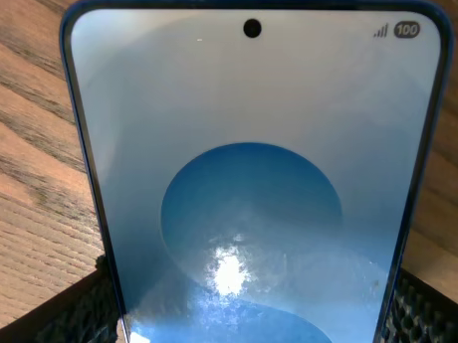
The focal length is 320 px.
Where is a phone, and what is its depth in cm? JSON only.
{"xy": [256, 100], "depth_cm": 6.5}
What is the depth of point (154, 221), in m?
0.076
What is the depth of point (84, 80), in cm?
6.4
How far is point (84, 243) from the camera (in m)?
0.092
